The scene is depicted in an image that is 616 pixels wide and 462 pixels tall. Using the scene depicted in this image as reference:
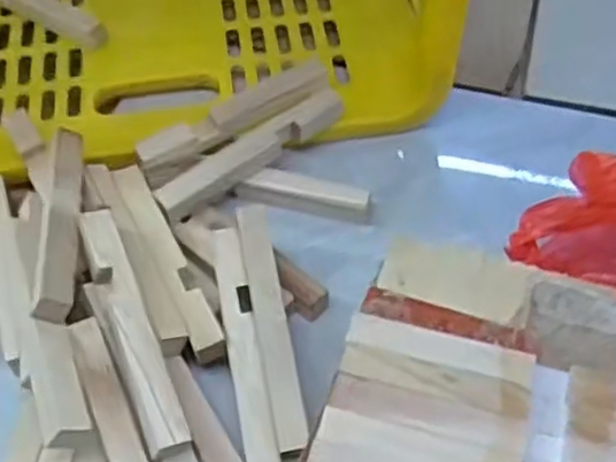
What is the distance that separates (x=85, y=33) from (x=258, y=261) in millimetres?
270

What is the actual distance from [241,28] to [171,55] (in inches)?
2.42

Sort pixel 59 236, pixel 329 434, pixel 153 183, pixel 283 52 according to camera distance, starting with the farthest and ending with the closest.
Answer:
pixel 283 52 > pixel 153 183 > pixel 59 236 > pixel 329 434

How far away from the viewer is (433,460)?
1.202 feet

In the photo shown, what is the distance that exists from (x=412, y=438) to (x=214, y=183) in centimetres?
23.7

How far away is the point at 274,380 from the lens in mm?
448

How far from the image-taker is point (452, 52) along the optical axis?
52.9cm

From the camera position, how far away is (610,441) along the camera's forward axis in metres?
0.37

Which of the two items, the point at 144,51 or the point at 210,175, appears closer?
the point at 210,175

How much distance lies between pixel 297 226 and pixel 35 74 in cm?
25.2

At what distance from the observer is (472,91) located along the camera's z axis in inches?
24.74

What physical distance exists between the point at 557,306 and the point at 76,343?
26.1 cm

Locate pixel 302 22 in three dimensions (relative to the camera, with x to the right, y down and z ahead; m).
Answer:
(-0.004, -0.169, 0.647)

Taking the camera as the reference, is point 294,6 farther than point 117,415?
Yes

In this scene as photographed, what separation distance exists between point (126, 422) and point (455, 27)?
0.32 m

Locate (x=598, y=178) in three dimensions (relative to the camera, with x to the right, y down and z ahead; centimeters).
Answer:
(16.1, -2.9, 44.4)

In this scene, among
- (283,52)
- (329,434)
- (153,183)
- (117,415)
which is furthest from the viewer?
(283,52)

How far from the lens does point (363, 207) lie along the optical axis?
0.53 m

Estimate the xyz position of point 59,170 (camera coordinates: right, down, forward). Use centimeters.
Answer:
(-15.8, -3.8, 50.6)

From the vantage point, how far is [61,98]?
0.60m

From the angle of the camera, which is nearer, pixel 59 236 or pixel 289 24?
pixel 59 236

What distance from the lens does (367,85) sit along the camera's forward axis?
60.6 cm

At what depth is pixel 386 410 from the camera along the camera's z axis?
38.1cm
